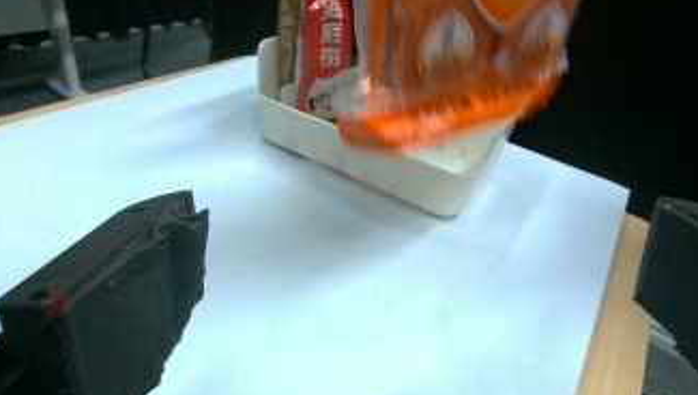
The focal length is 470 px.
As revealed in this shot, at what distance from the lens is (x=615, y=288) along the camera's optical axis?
0.382 meters

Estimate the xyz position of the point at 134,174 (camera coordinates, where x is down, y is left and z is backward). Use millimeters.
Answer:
(-19, 176, -394)

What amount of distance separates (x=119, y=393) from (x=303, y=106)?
0.371m

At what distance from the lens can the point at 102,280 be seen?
0.062 meters

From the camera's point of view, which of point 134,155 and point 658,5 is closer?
point 134,155

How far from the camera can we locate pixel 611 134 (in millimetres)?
730

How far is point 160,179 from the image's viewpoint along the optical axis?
394 millimetres

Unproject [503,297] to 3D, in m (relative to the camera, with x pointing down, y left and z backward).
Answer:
(0.073, -0.114, -0.335)

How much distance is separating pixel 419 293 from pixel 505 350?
0.068 meters

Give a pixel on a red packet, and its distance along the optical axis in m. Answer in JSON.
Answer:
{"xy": [323, 31], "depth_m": 0.383}

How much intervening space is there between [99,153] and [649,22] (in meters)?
0.719

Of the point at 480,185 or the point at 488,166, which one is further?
the point at 480,185

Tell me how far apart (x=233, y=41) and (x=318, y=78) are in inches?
49.41

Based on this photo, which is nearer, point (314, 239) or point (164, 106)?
point (314, 239)

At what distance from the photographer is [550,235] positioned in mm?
407

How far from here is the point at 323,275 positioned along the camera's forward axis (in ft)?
1.077

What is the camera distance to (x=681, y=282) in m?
0.075

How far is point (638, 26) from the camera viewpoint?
0.653 metres
